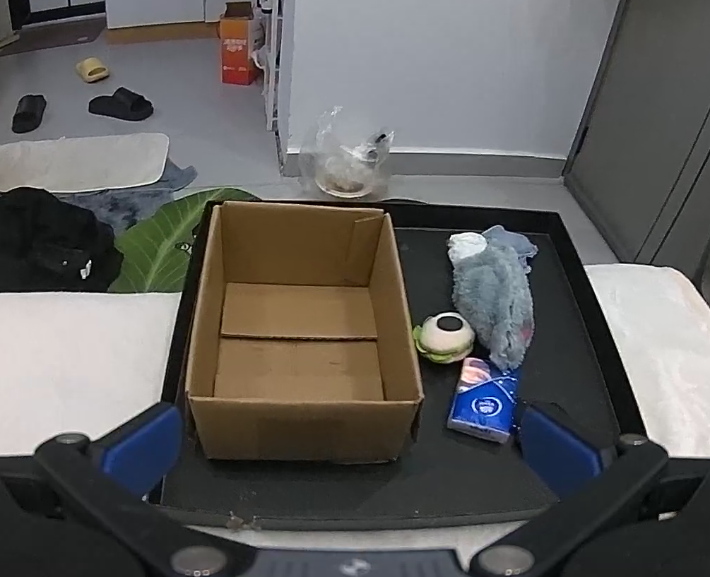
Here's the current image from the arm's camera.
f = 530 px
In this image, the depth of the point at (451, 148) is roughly 152 cm.
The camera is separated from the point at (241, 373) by 44 cm.
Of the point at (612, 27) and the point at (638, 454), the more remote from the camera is the point at (612, 27).
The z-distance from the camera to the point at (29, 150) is 144 cm.
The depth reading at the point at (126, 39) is 213 cm.
